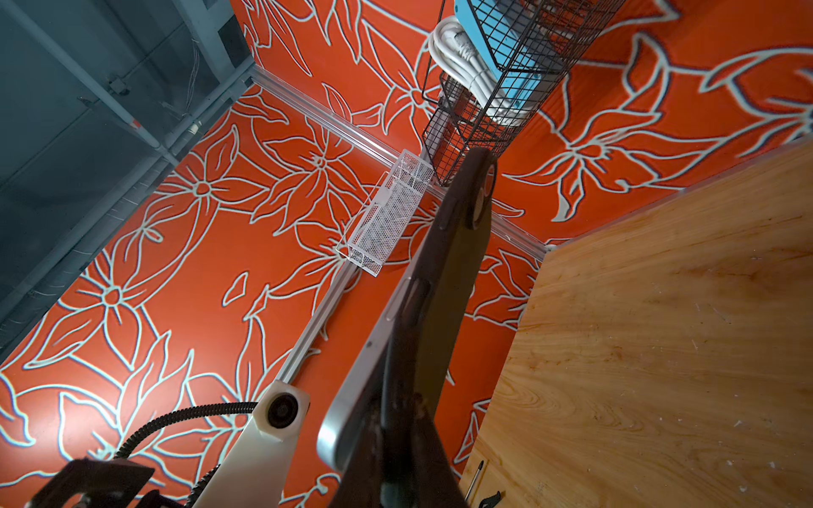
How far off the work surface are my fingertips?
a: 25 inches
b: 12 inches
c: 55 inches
b
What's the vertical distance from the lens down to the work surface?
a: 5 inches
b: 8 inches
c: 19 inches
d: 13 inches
d
